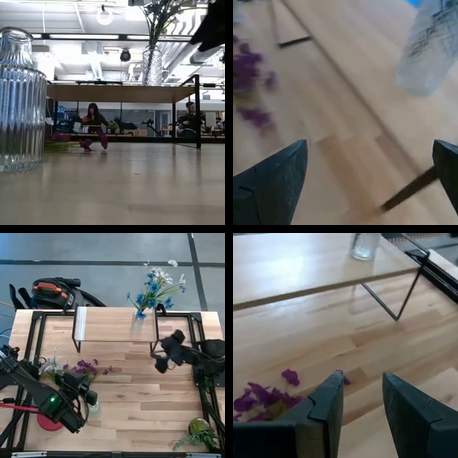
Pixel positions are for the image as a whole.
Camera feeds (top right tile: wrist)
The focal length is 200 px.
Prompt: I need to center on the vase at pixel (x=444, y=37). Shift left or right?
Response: Pretty sure it's right.

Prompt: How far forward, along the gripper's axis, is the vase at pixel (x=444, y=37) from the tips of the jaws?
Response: 93mm more.

